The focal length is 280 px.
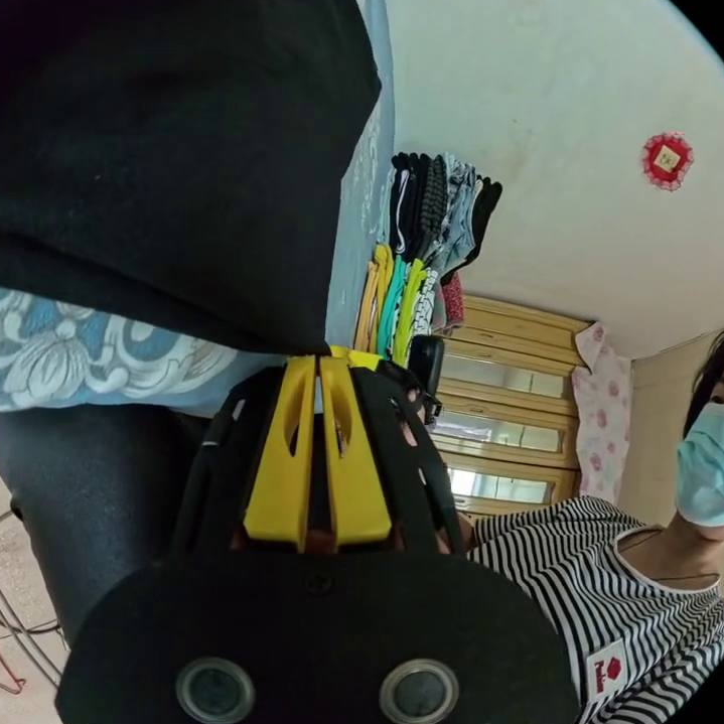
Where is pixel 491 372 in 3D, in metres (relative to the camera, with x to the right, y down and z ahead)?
(1.200, 0.085, 2.480)

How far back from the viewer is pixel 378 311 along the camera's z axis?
88.8cm

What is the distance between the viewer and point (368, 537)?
2.42 inches

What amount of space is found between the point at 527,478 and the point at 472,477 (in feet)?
1.757

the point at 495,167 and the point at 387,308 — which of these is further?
the point at 495,167

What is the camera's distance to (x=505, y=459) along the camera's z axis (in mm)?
2322

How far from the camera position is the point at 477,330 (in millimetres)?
2488

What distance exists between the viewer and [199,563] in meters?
0.043

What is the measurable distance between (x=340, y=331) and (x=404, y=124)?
44.47 inches

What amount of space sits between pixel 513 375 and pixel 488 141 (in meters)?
1.973

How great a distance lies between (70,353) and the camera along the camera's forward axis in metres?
0.071

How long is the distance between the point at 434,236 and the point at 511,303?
6.309 feet

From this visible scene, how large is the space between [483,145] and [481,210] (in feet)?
1.261

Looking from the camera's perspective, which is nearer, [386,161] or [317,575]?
[317,575]

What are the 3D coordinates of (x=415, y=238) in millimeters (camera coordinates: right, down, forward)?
(230, -507, 1102)

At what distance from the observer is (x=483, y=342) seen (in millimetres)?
2462

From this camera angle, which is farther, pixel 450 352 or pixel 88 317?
pixel 450 352

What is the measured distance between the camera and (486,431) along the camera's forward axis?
2.405 meters

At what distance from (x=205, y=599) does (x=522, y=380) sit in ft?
9.344

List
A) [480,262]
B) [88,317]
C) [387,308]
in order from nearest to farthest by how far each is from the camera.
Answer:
[88,317], [387,308], [480,262]

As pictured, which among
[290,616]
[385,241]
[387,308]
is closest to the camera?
[290,616]

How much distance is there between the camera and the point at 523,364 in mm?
2403

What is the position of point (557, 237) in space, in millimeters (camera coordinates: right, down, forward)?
(1332, -820, 1558)
